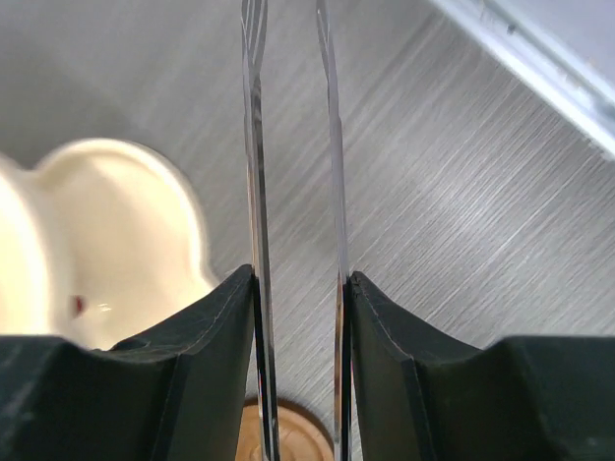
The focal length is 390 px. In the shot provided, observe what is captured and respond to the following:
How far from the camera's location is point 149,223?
1.022 ft

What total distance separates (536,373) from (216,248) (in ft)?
0.96

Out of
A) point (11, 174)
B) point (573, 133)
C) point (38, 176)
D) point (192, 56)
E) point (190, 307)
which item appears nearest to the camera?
point (190, 307)

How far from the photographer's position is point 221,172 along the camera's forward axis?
30.0 centimetres

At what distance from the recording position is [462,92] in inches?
10.38

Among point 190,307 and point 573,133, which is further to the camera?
point 573,133

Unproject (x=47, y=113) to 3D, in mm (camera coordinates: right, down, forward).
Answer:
(-216, -97, 317)

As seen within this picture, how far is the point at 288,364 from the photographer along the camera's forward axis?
31.3cm

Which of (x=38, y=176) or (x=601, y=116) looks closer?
(x=601, y=116)

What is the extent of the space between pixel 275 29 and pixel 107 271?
0.24 meters

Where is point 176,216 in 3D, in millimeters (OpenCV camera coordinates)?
(-102, -11, 300)

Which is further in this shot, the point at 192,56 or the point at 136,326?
the point at 136,326

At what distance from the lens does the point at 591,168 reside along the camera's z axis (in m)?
0.26

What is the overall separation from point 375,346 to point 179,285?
0.843ft

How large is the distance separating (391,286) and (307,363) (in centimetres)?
9.3

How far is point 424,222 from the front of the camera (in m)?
0.28

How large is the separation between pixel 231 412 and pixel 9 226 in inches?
5.93

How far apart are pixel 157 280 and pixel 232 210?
0.09 meters

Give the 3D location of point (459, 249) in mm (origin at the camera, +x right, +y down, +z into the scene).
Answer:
(110, 14, 278)

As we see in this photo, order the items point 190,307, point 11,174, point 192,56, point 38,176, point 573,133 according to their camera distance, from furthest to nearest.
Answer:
point 38,176
point 192,56
point 573,133
point 11,174
point 190,307

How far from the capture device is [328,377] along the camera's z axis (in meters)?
0.31

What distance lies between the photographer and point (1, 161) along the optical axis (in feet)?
0.60

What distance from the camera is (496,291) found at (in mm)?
278
